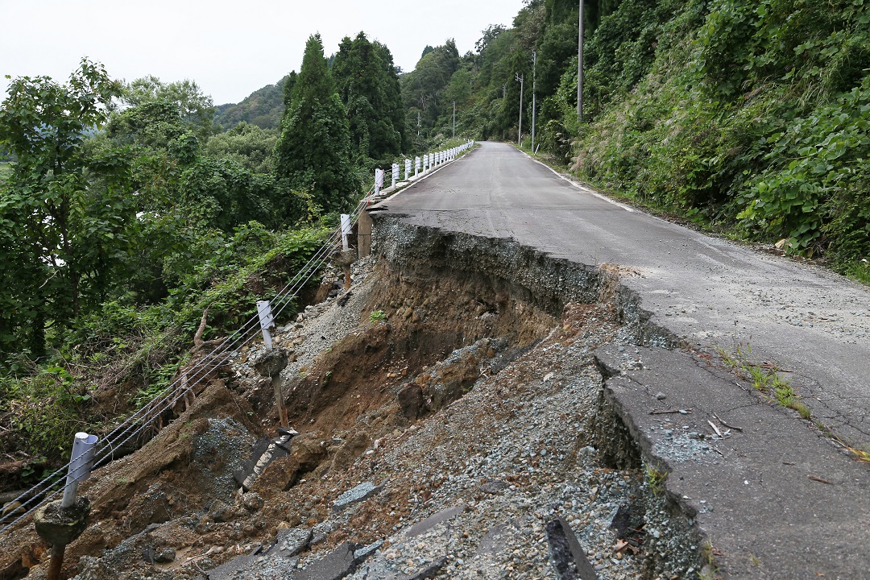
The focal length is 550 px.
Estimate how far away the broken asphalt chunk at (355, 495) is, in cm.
407.4
